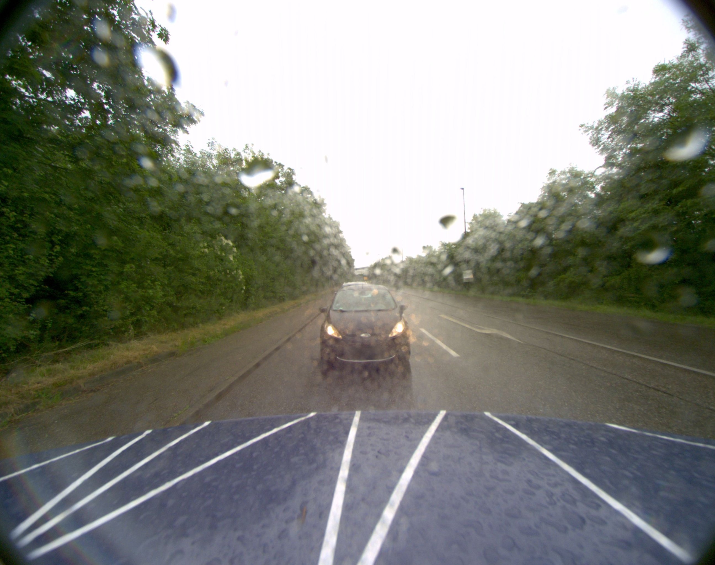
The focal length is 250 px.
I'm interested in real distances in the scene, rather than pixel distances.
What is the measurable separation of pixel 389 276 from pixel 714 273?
6914 centimetres

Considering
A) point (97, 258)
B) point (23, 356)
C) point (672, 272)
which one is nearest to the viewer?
point (23, 356)

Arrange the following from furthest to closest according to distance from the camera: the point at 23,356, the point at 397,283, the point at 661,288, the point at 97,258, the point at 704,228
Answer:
the point at 397,283
the point at 661,288
the point at 704,228
the point at 97,258
the point at 23,356

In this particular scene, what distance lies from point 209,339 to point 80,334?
267 centimetres

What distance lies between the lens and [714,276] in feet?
27.4

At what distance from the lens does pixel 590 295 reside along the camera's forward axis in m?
11.6

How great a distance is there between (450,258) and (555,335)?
2151cm

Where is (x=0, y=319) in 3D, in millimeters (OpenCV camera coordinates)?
(-5151, 482, 3606)

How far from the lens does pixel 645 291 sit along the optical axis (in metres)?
10.6

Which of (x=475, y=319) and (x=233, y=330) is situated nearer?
(x=233, y=330)

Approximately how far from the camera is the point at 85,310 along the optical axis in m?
5.01

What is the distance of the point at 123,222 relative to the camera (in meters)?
7.63

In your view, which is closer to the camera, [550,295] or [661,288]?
[661,288]

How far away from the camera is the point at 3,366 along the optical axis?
422 cm

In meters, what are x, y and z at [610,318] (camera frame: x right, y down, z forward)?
(9.29, 1.23, 9.28)

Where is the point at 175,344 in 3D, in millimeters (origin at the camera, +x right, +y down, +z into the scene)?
(-4781, 1540, 6523)

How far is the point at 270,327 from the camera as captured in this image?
9.61 meters

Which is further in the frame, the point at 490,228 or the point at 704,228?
the point at 490,228

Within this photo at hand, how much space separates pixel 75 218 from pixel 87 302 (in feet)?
5.25

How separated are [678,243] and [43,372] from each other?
16397mm

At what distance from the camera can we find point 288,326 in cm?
949

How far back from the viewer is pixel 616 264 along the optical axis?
11596 mm

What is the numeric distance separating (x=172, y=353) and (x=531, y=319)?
11.7 metres
